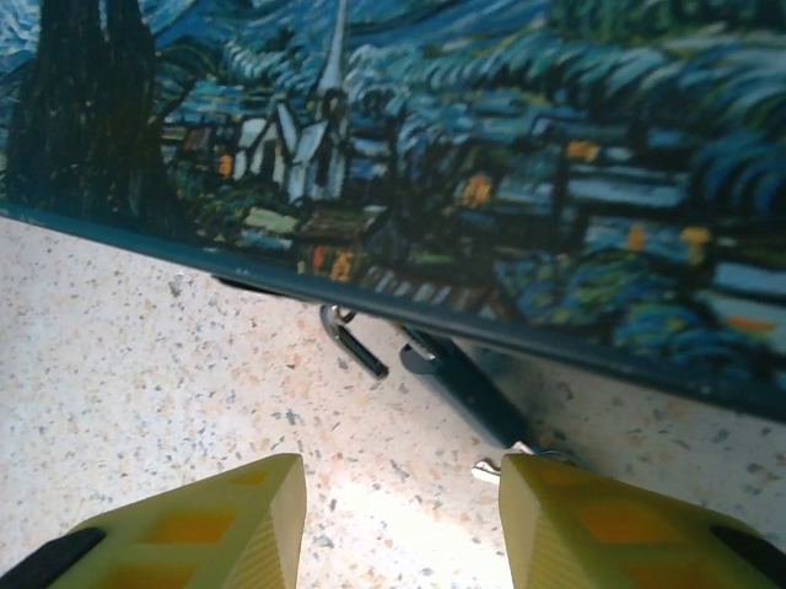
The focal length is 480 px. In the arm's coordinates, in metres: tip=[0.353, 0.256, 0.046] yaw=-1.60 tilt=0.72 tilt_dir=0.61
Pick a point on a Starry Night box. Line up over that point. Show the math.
Starry Night box: pixel (491, 147)
Spot straight below the gripper: (465, 445)
Offset right in the picture ≈ 0.032 m
Offset up in the picture ≈ 0.044 m
Picture right, in the arm's axes = (cos(yaw), sin(yaw)) = (cos(-1.60), sin(-1.60)) = (-0.029, -1.000)
Picture up, in the arm's axes = (-sin(yaw), cos(yaw)) = (1.000, -0.029)
Move = offset right · picture right + offset up · picture up = 0.032 · (-0.029, -1.000) + 0.044 · (1.000, -0.029) = (0.043, -0.033) m
Target = tip + move = (0.353, 0.256) + (0.043, -0.033) = (0.396, 0.223) m
Distance to move = √(0.043² + (-0.033)²) = 0.054 m
Lined up before the move (within 0.02 m)? 0.054 ≥ 0.02, so no
